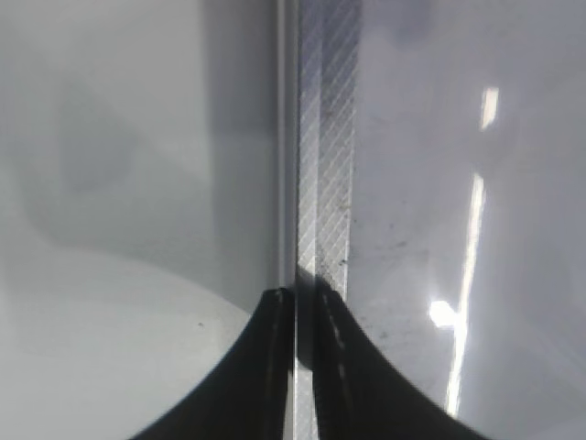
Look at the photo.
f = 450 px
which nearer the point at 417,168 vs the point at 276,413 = the point at 276,413
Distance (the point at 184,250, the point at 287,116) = 43 mm
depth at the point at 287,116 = 108 mm
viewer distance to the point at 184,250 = 117 mm
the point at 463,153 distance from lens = 124 mm
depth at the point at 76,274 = 109 mm
